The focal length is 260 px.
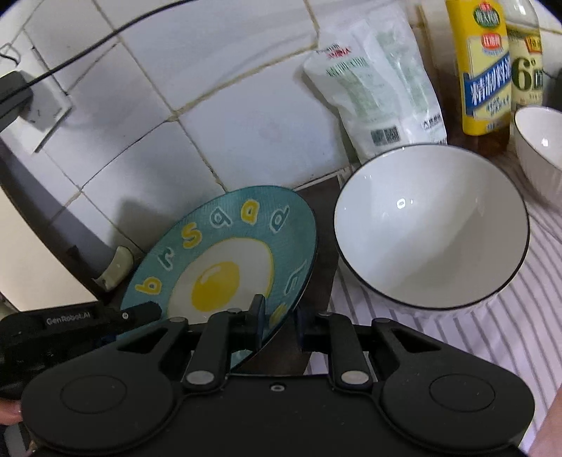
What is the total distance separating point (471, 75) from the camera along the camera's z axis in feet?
0.435

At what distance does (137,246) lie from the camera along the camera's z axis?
12.19 inches

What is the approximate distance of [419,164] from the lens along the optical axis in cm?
15.5

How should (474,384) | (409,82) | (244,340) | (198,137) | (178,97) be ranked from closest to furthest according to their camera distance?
(474,384)
(244,340)
(409,82)
(178,97)
(198,137)

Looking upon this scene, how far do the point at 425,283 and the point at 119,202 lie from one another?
1.023 feet

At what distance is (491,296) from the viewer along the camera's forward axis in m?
0.083

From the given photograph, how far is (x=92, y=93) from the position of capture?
168 mm

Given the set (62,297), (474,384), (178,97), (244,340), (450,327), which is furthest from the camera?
(62,297)

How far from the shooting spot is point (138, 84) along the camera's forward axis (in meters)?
0.176

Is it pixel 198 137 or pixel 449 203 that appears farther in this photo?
pixel 198 137

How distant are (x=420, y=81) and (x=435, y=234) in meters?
0.138

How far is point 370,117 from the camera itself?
7.25 inches

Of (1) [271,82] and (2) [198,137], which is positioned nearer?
(1) [271,82]

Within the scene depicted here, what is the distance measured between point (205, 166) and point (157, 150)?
0.175ft

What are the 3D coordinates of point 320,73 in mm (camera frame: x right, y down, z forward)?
(35, -135, 174)

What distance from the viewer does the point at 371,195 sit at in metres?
0.159

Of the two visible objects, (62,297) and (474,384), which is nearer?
(474,384)

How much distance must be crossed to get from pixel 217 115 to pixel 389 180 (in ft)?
0.521

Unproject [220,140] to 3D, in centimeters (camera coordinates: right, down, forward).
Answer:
(-5.5, -9.9, 23.3)

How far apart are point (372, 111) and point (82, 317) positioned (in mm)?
261

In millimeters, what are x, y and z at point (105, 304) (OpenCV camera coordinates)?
(-225, 80, 281)

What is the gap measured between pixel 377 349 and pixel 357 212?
94 mm

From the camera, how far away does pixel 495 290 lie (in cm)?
8.3
